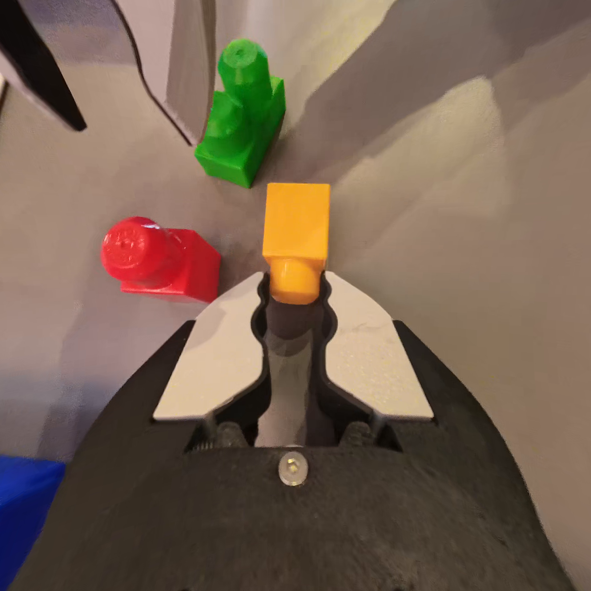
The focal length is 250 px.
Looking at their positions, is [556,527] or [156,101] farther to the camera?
[556,527]

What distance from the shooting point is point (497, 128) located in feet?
0.51

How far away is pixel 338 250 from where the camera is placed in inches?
5.90

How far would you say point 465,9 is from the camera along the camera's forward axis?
16.9 cm

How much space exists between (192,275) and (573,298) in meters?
0.20

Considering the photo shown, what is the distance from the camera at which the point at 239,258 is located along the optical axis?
0.15 m

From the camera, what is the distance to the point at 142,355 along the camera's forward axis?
0.478 ft

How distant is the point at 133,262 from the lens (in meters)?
0.09

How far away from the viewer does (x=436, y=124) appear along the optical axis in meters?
0.16

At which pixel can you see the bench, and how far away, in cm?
[448, 255], 14.6 cm

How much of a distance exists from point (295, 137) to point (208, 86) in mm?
96

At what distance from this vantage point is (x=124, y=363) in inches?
5.73

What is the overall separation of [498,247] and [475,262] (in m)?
0.02

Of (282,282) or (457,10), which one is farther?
(457,10)

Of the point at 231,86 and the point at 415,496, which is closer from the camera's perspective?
the point at 415,496

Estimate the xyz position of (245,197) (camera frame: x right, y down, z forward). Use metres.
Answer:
(-0.032, -0.062, 0.158)

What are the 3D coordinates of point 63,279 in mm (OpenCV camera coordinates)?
(-145, -10, 155)

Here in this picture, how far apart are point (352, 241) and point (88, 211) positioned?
171mm
